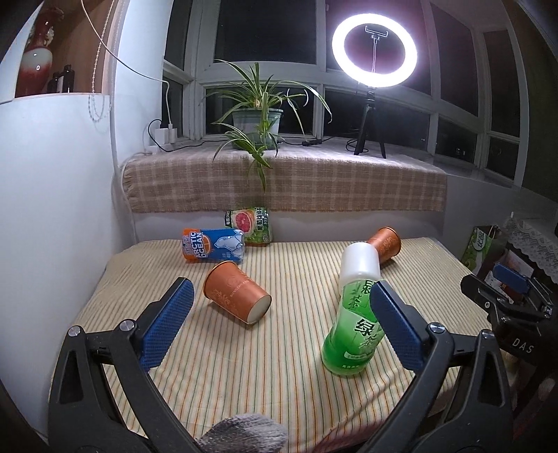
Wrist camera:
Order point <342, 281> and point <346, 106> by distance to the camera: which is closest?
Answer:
point <342, 281>
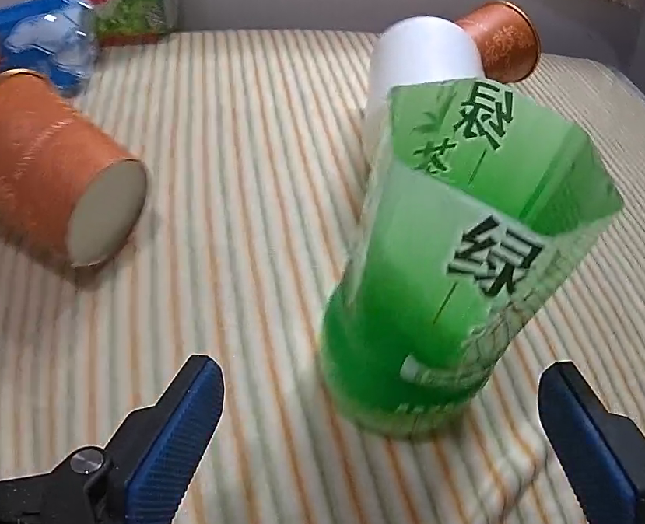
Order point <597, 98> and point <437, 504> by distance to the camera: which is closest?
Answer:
point <437, 504>
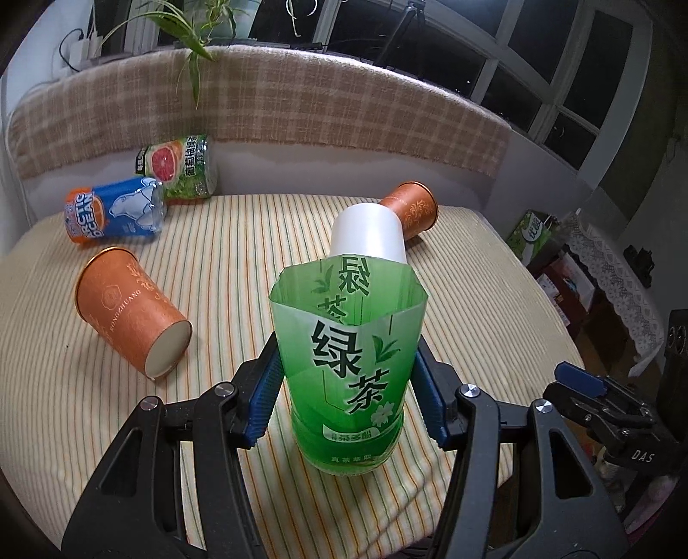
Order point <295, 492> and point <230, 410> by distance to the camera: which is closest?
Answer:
point <230, 410>
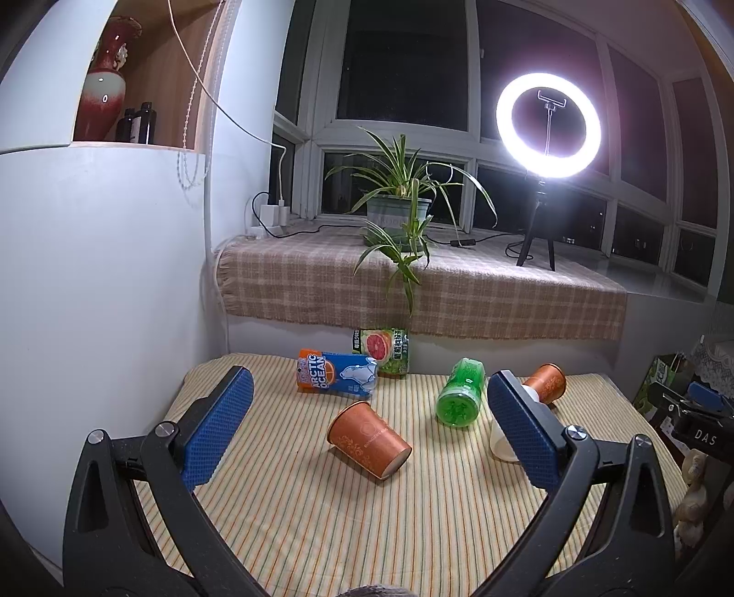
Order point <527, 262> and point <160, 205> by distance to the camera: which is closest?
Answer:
point <160, 205>
